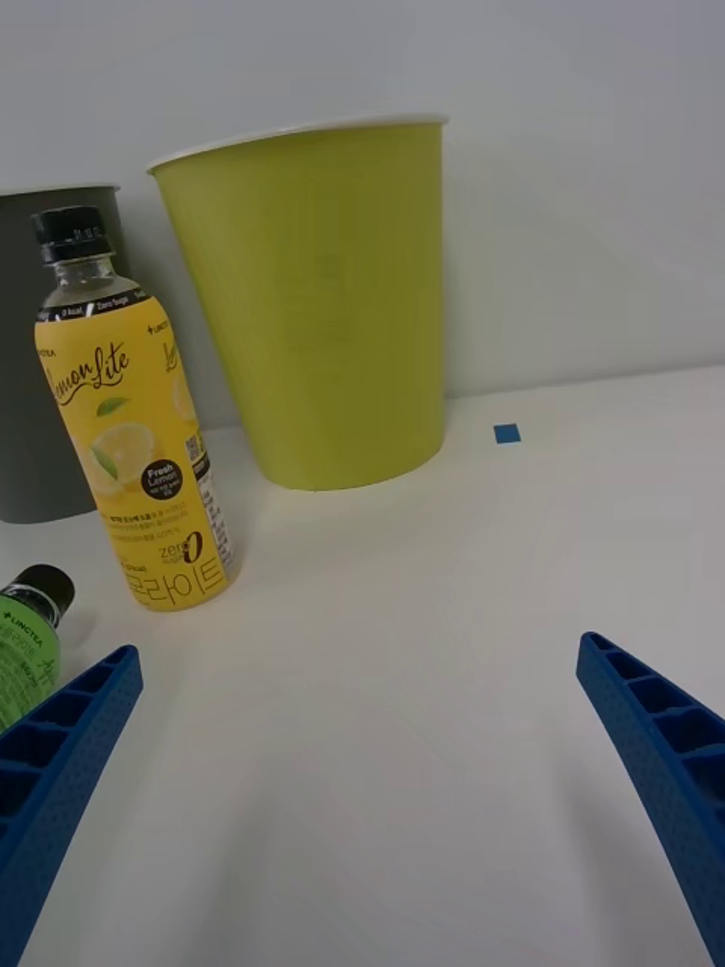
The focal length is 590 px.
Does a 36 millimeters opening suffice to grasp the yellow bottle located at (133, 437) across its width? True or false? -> False
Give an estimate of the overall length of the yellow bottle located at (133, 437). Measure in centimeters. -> 20.4 centimeters
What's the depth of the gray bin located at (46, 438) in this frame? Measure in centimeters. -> 43.0 centimeters
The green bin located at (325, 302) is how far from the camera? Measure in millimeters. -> 368 millimeters
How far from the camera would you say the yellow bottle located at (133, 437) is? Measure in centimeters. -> 28.5 centimeters
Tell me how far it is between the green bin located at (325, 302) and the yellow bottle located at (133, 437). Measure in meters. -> 0.151 meters
